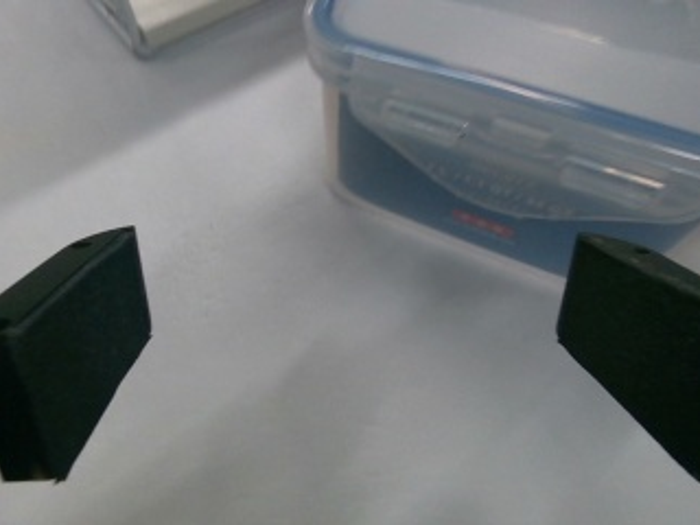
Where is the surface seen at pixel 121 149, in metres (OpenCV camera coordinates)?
(-0.092, -0.045, 0.184)

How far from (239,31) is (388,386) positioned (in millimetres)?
180

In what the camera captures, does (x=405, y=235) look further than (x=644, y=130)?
Yes

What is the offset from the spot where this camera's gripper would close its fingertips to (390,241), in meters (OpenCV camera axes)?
(0.011, -0.009, 0.056)

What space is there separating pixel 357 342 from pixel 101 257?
0.282ft

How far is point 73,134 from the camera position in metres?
0.187

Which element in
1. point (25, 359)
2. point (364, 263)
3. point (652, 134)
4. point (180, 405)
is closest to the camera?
point (25, 359)

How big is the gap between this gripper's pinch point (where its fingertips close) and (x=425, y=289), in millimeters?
52

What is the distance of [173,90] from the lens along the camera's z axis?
0.662 ft

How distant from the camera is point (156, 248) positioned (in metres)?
0.162

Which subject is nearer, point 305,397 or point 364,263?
point 305,397

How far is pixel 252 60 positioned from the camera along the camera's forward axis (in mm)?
214

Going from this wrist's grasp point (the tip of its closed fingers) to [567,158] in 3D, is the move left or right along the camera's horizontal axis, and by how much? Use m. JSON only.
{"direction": "right", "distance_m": 0.050}

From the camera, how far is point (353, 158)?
6.20 inches

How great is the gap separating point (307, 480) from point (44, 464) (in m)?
0.076

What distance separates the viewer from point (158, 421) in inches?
5.24

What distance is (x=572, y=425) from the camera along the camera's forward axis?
13.9 cm

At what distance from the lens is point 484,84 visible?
0.116 meters

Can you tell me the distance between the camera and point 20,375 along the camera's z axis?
0.199 ft

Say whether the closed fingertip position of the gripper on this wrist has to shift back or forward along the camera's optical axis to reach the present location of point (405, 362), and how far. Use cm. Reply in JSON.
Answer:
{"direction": "forward", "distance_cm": 3.4}

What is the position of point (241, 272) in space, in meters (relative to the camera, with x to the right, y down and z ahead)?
(-0.037, 0.003, 0.159)

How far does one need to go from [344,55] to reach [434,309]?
8.1 cm

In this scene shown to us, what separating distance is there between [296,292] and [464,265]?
0.058 metres

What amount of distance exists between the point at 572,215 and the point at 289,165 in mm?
101

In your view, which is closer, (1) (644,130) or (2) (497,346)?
(1) (644,130)

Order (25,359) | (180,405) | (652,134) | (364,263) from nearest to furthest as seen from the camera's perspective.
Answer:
1. (25,359)
2. (652,134)
3. (180,405)
4. (364,263)

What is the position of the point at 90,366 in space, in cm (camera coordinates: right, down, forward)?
(-4.3, 1.7, 7.6)
